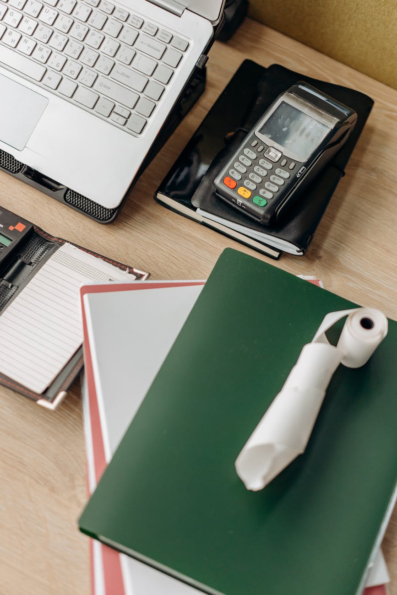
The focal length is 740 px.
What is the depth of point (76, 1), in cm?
77.2
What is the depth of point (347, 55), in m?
0.883
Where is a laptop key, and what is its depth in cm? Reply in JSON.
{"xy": [116, 92], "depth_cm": 76.3}
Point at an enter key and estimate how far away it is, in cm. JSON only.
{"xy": [129, 78], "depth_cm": 76.1}
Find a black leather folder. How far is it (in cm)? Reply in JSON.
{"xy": [226, 140], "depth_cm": 81.5}
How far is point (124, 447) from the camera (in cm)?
64.3
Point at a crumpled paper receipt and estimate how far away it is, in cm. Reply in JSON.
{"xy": [307, 395], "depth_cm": 62.5}
